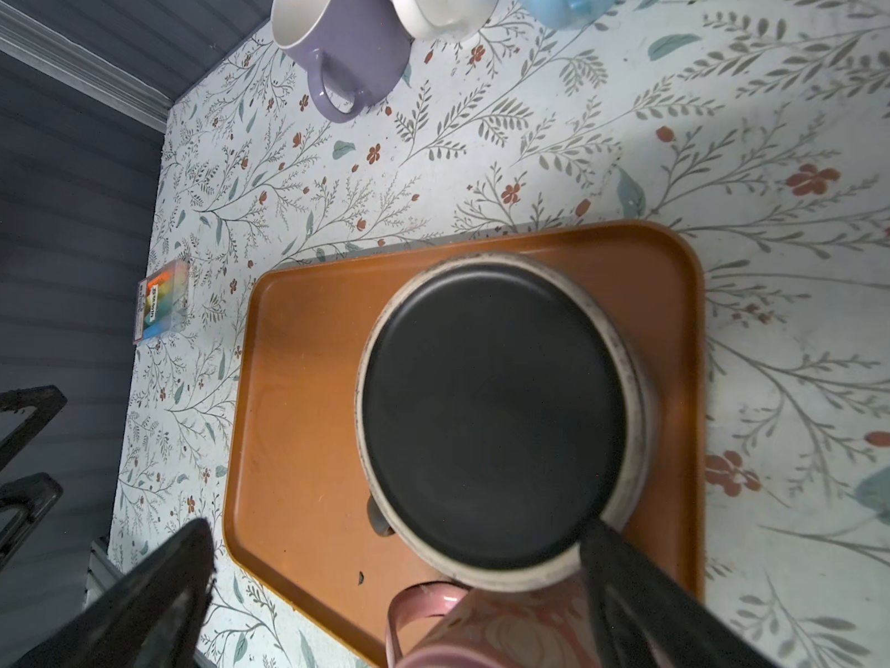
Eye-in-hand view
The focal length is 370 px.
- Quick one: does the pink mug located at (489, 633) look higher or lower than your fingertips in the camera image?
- Lower.
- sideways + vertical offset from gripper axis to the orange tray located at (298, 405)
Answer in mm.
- Left: 88 millimeters, down: 130 millimeters.
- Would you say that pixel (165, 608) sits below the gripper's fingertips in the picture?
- Yes.
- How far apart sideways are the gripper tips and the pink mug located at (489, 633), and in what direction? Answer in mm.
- Right: 31 millimeters.
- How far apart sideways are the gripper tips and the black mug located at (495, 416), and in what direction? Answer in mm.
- Right: 33 millimeters.
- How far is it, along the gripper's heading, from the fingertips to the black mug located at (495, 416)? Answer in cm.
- 3.4 centimeters.
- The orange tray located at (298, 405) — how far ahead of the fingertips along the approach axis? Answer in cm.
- 21.8 centimeters.
